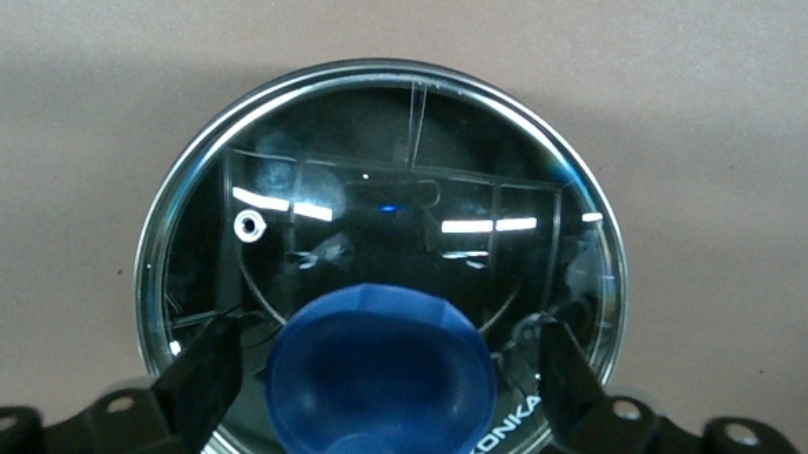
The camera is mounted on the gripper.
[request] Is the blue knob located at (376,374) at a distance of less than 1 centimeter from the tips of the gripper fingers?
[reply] no
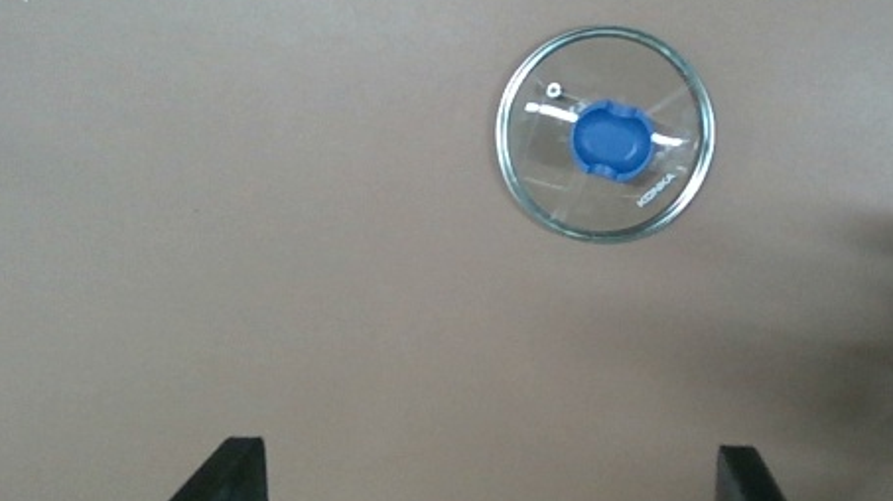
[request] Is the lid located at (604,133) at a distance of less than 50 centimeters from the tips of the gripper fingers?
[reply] yes
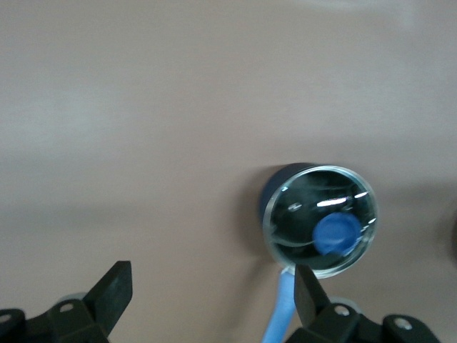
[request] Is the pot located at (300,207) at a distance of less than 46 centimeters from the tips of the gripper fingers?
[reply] yes
